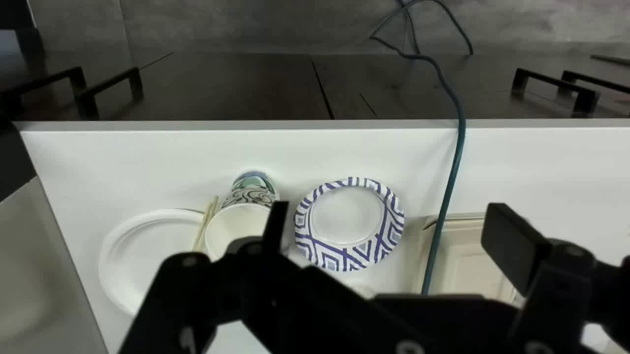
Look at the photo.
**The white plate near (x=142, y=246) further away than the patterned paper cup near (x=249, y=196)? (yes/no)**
yes

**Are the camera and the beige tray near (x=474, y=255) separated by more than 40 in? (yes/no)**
no

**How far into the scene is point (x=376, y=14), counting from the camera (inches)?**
47.6 in

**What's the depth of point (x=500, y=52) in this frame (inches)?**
49.3 in

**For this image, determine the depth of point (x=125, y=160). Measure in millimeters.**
452 mm

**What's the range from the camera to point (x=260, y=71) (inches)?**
34.0 in

